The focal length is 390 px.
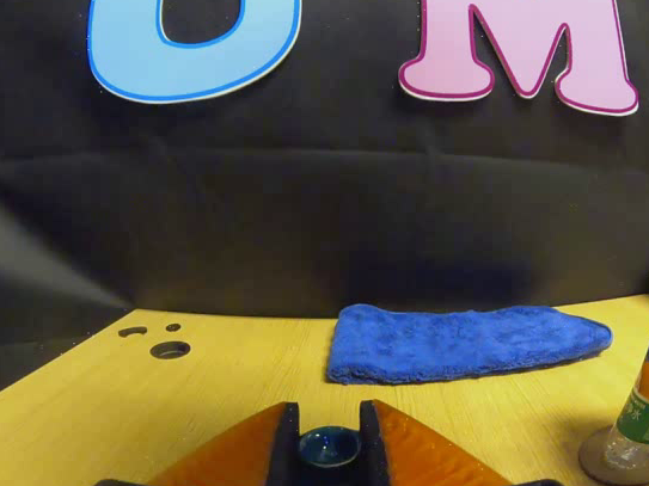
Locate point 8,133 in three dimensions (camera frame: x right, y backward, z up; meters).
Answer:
(-0.483, -0.405, 0.183)

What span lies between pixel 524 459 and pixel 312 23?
51.5 cm

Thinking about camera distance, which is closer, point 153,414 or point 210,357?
point 153,414

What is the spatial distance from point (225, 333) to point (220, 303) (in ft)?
0.184

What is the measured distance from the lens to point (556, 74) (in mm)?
344

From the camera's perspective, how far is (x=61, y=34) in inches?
13.59

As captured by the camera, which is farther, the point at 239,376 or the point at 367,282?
the point at 367,282

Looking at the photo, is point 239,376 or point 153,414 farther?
point 239,376

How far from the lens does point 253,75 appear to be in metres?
0.372

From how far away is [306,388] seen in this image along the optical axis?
1.210 feet

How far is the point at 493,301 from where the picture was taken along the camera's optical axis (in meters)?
0.488

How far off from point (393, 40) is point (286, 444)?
0.422m

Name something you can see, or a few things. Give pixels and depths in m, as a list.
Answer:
- blue towel (464, 339): 0.420 m
- dark teal teacup lid (329, 450): 0.119 m
- wooden table (129, 413): 0.296 m

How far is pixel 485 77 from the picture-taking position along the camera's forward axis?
1.175 ft

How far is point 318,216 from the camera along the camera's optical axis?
455 mm

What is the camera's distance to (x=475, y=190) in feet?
1.376

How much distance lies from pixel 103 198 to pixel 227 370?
31.3 cm

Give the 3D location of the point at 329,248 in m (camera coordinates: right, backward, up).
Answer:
(0.006, -0.476, -0.009)
